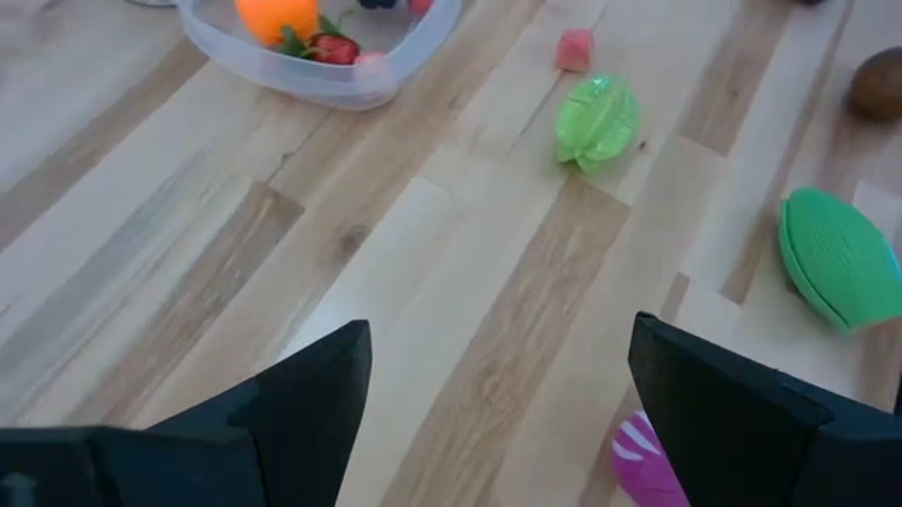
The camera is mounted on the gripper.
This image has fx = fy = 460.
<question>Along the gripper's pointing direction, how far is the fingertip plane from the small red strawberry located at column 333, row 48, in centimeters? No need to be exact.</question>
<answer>23 cm</answer>
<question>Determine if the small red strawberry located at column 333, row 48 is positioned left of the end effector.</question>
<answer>yes</answer>
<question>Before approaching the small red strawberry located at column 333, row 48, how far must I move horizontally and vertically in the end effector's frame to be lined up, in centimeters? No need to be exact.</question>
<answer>left by 9 cm / up by 8 cm</answer>
